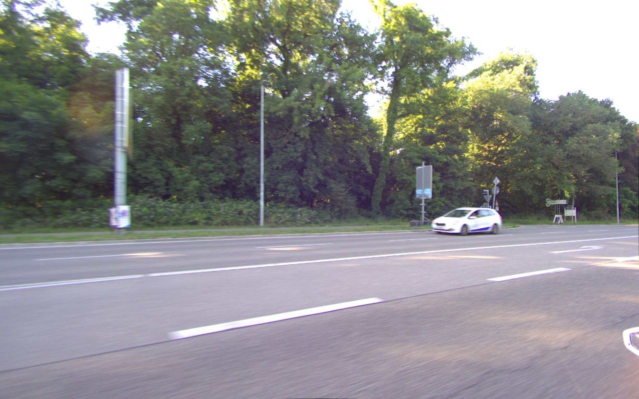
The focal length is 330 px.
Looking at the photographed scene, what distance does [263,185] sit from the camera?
2203 centimetres

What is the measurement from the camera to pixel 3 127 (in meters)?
14.0

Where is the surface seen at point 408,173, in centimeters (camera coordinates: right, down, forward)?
(733, -234, 2766)

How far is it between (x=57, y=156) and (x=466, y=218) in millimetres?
20515

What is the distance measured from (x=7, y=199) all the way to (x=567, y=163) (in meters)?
47.8

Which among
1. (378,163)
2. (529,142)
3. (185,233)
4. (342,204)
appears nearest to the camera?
(185,233)

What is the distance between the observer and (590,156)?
35.9m

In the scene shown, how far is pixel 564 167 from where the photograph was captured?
36.0 m

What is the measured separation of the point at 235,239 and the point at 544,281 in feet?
34.1

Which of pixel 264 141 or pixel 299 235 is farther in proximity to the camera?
pixel 264 141

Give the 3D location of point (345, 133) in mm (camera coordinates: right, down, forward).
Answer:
(1994, -5502, 27490)

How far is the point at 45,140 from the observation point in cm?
1555

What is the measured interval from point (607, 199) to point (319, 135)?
43336 mm

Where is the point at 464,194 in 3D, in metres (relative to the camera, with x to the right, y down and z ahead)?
(12.99, -0.65, 29.87)

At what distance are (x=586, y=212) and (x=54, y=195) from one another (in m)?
54.4

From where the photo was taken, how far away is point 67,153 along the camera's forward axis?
1546cm

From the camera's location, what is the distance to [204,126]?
2020cm

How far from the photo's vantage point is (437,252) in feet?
33.3

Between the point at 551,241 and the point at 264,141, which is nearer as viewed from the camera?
the point at 551,241

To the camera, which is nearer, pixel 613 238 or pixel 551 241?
pixel 551 241

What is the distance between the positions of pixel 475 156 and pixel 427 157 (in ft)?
57.9

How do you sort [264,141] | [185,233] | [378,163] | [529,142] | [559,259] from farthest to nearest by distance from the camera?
[529,142] > [378,163] > [264,141] > [185,233] > [559,259]

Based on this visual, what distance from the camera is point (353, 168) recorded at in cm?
3341
